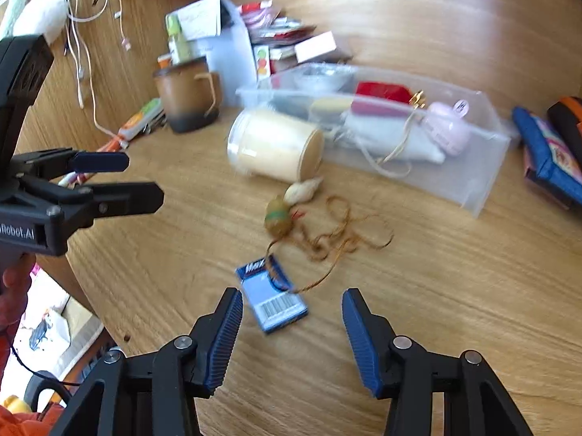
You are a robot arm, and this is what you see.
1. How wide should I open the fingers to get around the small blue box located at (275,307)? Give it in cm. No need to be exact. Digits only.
3
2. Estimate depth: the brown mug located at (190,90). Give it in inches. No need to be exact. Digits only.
12
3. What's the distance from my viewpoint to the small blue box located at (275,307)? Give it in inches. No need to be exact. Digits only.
5
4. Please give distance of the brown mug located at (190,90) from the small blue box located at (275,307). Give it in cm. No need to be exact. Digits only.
33
